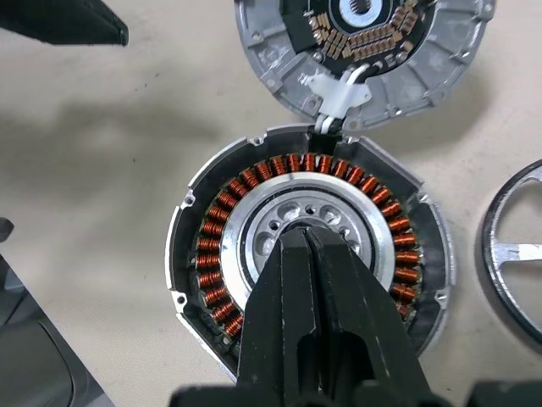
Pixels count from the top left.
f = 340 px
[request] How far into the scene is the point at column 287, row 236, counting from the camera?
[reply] approximately 9.6 cm
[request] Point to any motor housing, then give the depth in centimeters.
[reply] column 212, row 255, 12.0 cm
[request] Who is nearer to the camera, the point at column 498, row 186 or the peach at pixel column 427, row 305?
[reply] no peach visible
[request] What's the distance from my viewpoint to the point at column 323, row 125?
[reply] approximately 12.4 cm
